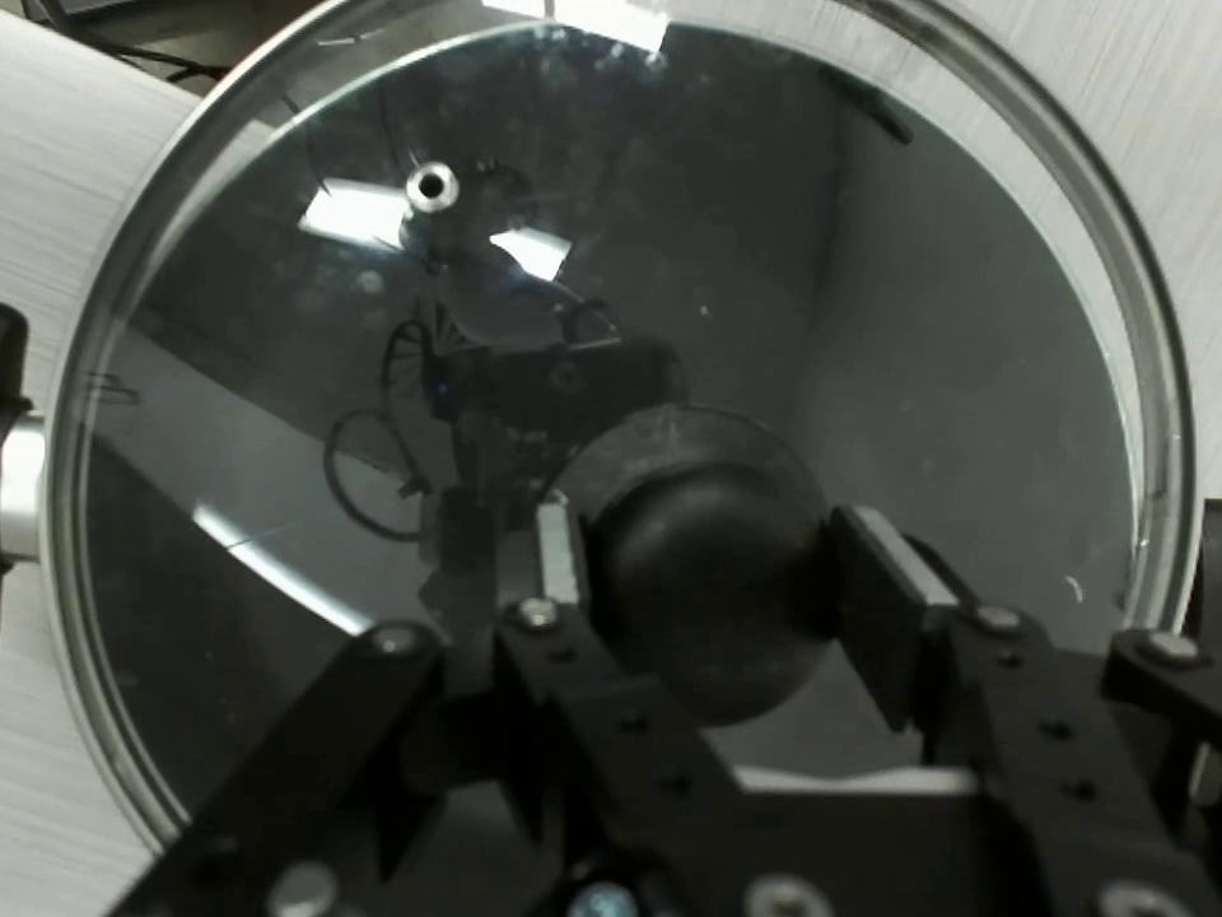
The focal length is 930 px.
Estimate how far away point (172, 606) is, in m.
0.216
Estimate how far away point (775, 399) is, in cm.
21.6
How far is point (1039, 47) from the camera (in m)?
0.314
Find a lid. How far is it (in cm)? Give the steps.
Position in the image: (514, 220)
Edge pixels: (51, 460), (1142, 238)
Size in pixels = sqrt((1142 - 51)^2 + (460 - 238)^2) = 1113 px
Real size: about 25.2 cm
Distance = focal length * real size / size in pixels = 930 * 25.2 / 1113 = 21.1 cm
